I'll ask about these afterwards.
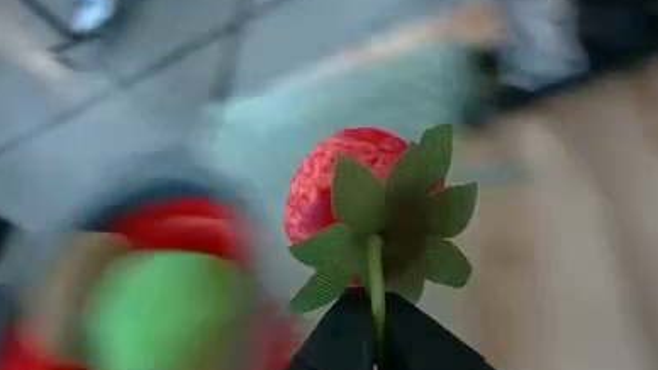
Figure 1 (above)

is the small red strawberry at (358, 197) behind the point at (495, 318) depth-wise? no
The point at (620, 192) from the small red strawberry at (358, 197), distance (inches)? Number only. 12.8
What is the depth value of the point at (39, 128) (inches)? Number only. 136.4
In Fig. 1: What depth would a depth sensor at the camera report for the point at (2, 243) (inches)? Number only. 109.2
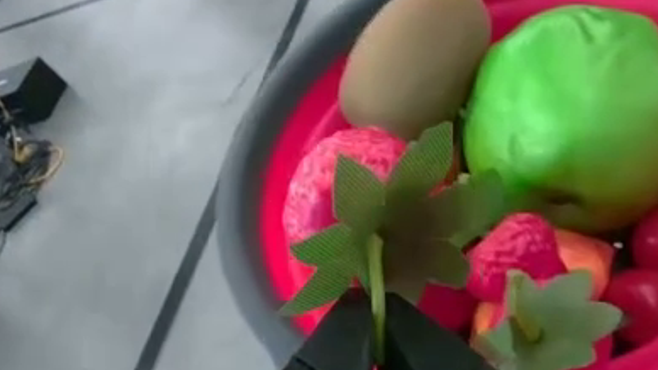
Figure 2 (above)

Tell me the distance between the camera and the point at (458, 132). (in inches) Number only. 8.5
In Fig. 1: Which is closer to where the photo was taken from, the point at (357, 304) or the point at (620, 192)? point at (357, 304)
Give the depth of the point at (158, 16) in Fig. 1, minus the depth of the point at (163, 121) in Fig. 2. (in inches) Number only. 48.3
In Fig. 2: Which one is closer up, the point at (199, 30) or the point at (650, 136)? point at (650, 136)
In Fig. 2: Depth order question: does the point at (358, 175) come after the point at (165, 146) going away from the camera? no
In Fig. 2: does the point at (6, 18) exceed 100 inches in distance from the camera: yes
